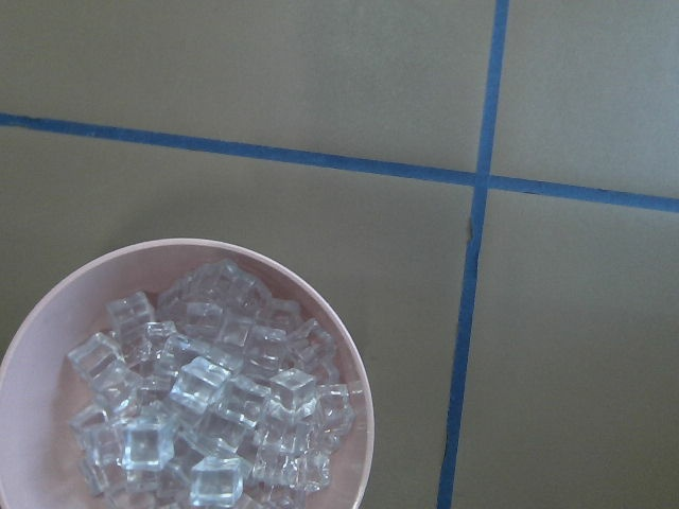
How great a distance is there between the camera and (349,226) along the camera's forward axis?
0.360 meters

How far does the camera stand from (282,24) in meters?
0.369

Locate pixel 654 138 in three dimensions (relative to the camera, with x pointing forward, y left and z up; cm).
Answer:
(36.3, -23.3, 8.5)

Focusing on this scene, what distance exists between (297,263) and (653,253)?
0.261 m

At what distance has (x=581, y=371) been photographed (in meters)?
0.354

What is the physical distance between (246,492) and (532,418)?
20.4 cm

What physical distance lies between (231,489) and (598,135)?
13.71 inches

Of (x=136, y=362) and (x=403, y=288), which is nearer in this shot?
(x=136, y=362)

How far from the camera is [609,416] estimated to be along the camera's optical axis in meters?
0.353

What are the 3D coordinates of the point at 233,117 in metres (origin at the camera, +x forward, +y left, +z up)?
(0.365, 0.079, 0.101)

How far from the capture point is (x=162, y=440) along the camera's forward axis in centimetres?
29.2

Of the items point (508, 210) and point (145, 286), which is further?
point (508, 210)

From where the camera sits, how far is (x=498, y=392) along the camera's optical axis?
1.161 ft

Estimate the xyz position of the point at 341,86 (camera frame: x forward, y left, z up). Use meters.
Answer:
(0.366, 0.000, 0.124)

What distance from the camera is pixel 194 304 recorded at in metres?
0.308

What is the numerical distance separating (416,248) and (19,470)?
27.8 centimetres

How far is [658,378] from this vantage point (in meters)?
0.354

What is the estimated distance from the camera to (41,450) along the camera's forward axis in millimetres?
285

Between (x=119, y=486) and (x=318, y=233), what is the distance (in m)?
0.206

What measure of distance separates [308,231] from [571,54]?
23.8 cm

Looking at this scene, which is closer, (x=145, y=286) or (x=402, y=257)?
(x=145, y=286)
